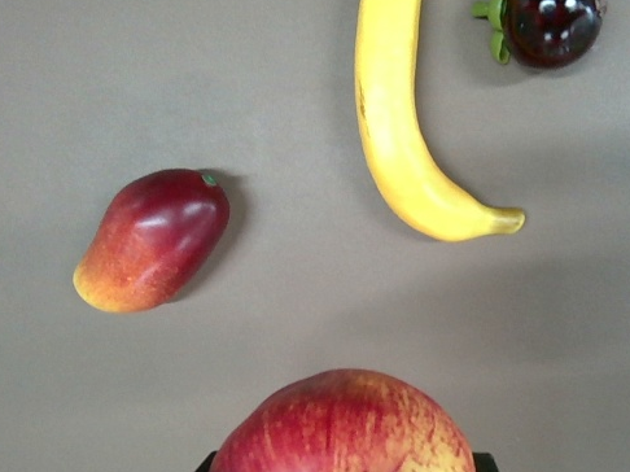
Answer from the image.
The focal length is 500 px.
**Turn the image a quarter turn anticlockwise: which of the banana or the dark round fruit at (554, 21) is then nearer the right-hand edge?**
the banana

**Is the dark round fruit at (554, 21)'s center x pixel coordinate greater than the red-orange mango-like fruit at (153, 239)'s?**
yes

**If one sentence says the dark round fruit at (554, 21) is not left of centre and another says the dark round fruit at (554, 21) is not right of centre, which sentence is wrong, the first or the second?**
the second

**To list the red-orange mango-like fruit at (153, 239) ahead of the banana when naming things across the image from one edge to the other, which edge, left or right, do you begin at?**
left

